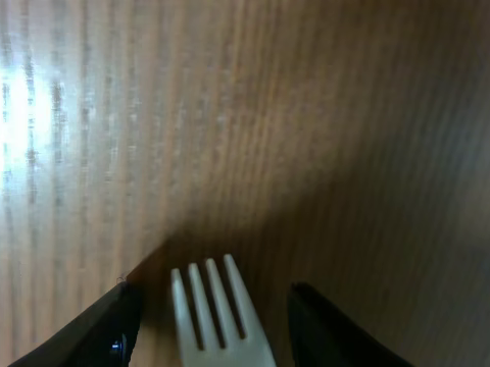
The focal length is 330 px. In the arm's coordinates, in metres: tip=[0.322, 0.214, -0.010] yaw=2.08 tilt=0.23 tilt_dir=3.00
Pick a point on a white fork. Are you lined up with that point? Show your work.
White fork: pixel (246, 352)
Going straight down, the gripper lands at: (205, 301)
Error right in the picture ≈ 0.009 m
Error up in the picture ≈ -0.010 m
Picture right, in the arm's axes = (cos(yaw), sin(yaw)) = (cos(2.08), sin(2.08)) = (-0.487, 0.873)
Picture up, in the arm's axes = (-sin(yaw), cos(yaw)) = (-0.873, -0.487)
Move = error right · picture right + error up · picture up = 0.009 · (-0.487, 0.873) + (-0.010) · (-0.873, -0.487) = (0.004, 0.013) m
New position = tip + move = (0.322, 0.214) + (0.004, 0.013) = (0.326, 0.227) m
Length of the move = √(0.004² + 0.013²) = 0.014 m
Lined up (within 0.02 m)? 0.014 < 0.02, so yes
